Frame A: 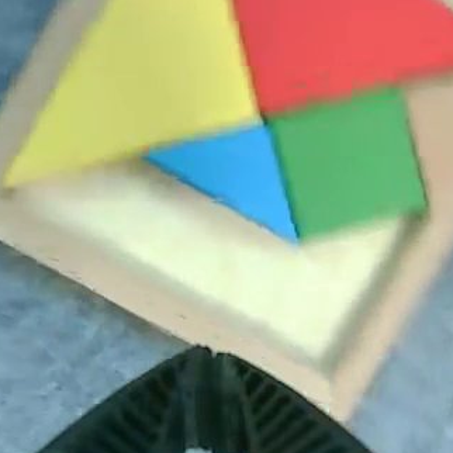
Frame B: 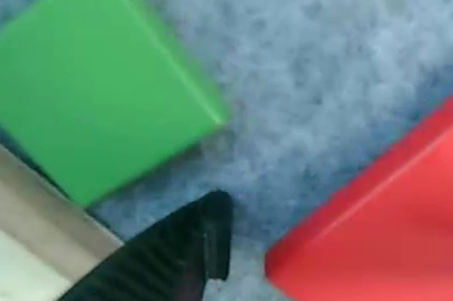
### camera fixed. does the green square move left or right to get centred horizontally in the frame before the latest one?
Left

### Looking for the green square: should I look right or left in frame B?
Left

